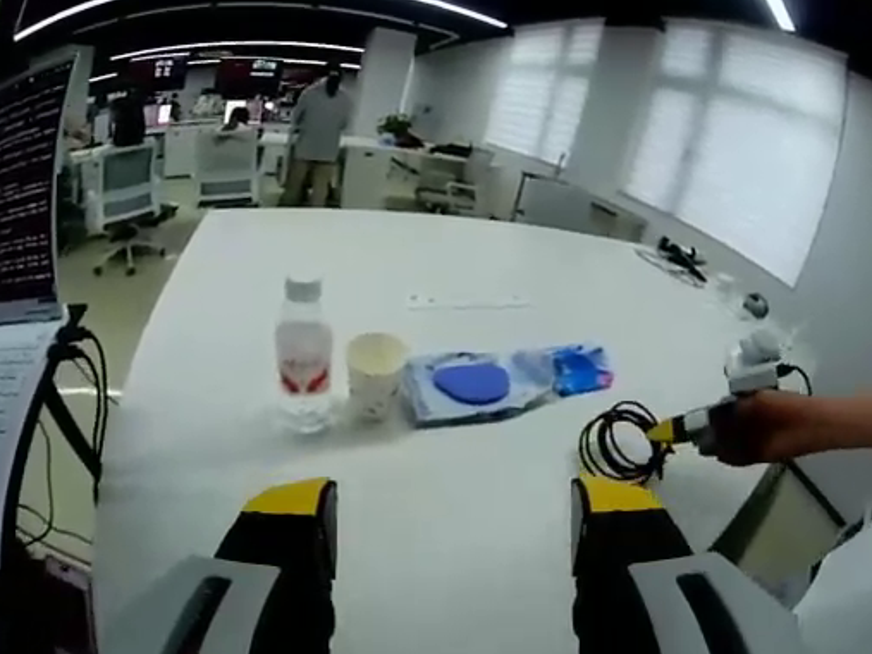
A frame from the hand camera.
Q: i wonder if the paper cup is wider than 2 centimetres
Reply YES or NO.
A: YES
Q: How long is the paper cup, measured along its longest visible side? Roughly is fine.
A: About 10 centimetres
